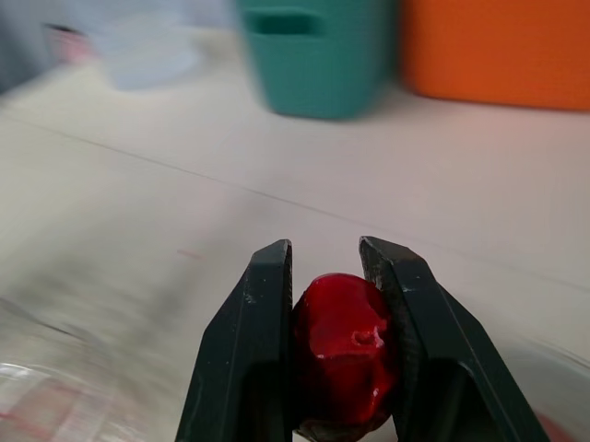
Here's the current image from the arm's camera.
Prompt: From the viewpoint of this shot, is pixel (x=329, y=317) under 10 centimeters away?
Response: Yep.

Prompt: From the viewpoint of this shot, is pixel (x=249, y=328) under 10 centimeters away?
Response: Yep.

Prompt: From the viewpoint of this shot, is pixel (x=16, y=385) under 10 centimeters away?
Response: Nope.

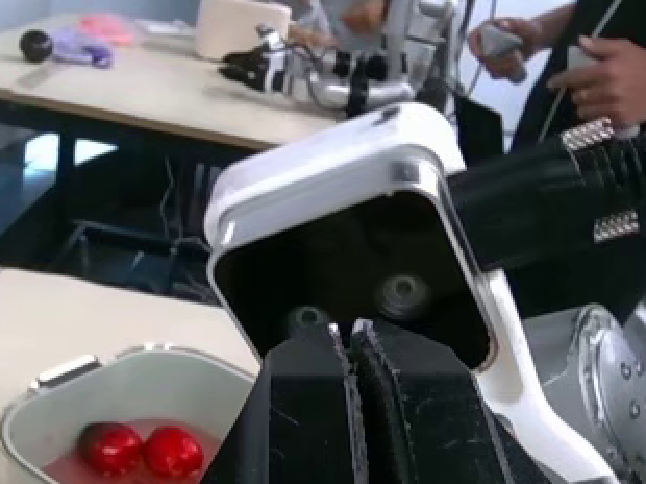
Prompt: From the viewpoint of this shot, is pixel (x=609, y=28) under 200 centimeters away?
Response: Yep.

Prompt: From the viewpoint of this shot, is pixel (x=46, y=55) under 82 centimeters away?
Response: Nope.

Prompt: From the viewpoint of this shot, is pixel (x=409, y=182) under 5 centimeters away?
Response: Nope.

